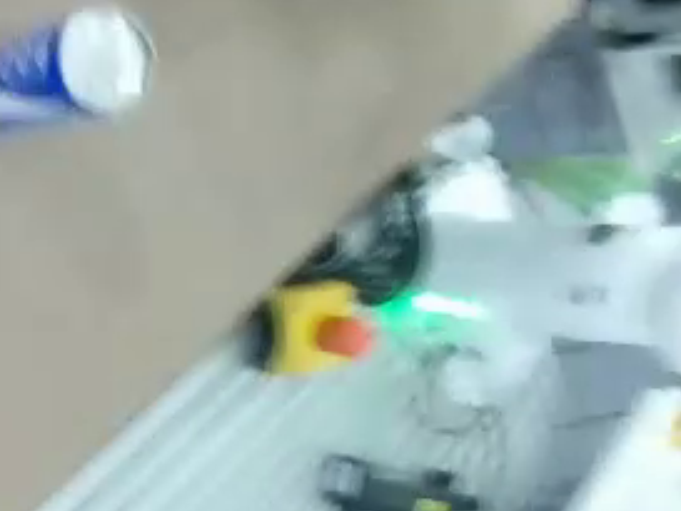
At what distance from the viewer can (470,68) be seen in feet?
2.67

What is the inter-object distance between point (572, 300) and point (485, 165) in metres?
0.26

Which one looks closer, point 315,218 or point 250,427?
point 315,218

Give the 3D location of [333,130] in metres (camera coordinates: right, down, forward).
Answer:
(-0.005, -0.097, 0.695)

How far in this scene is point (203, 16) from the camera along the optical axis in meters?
0.60

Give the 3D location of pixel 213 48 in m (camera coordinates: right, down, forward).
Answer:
(-0.086, -0.145, 0.612)

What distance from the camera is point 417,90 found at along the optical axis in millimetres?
764

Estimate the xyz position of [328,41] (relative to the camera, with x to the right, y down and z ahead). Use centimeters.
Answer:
(-0.8, -16.7, 68.9)

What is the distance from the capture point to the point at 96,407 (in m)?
0.56

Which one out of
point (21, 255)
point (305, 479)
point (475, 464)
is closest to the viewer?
point (21, 255)

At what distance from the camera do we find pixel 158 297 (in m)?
0.59

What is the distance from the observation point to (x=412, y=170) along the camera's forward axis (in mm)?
930

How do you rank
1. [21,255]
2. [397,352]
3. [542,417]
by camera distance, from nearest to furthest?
1. [21,255]
2. [397,352]
3. [542,417]

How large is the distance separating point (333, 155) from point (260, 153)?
0.243ft

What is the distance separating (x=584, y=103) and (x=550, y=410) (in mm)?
1804

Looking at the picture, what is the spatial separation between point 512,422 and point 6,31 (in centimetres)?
82.9

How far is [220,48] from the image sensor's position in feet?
2.02

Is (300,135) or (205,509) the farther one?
(205,509)

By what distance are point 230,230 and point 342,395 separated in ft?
1.09

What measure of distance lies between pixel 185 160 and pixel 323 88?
141 millimetres

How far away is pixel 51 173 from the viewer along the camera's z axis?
0.53 meters

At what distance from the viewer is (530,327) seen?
2.893ft

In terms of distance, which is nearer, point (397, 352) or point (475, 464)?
point (397, 352)
